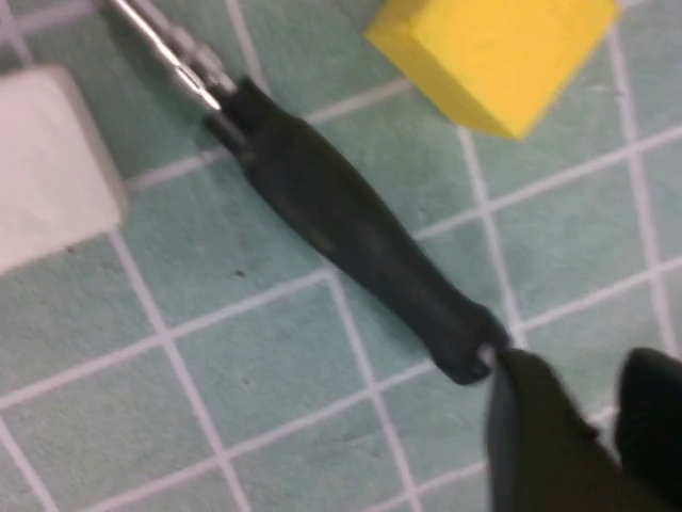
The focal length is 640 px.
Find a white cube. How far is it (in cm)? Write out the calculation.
Pixel: (47, 160)
Edges: (63, 69), (63, 248)
Size in pixels = 248 − 69 = 179 px
Real size ≈ 3.7 cm
Depth = focal length × real size ÷ size in pixels = 640 × 3.7 ÷ 179 = 13.2 cm
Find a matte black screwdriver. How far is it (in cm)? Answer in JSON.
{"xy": [353, 229], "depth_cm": 16.6}
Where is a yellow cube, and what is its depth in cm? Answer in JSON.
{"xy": [490, 53], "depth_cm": 15.0}
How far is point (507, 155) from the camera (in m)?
0.190
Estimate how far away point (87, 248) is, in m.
0.172
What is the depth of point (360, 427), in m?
0.205
